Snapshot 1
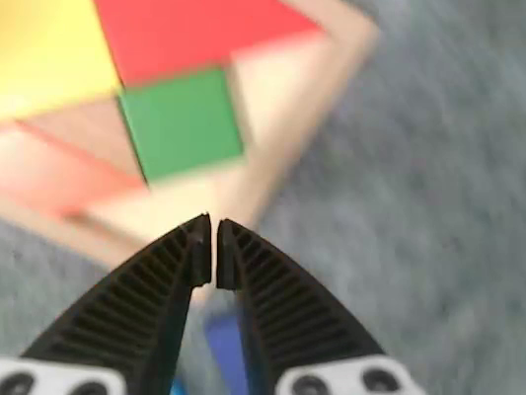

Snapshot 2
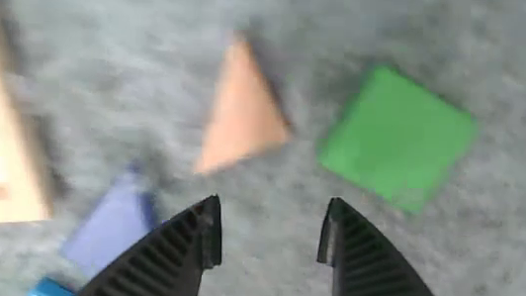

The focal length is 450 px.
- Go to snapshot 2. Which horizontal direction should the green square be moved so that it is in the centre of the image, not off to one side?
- Left
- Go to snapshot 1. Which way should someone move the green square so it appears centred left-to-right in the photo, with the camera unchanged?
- Right
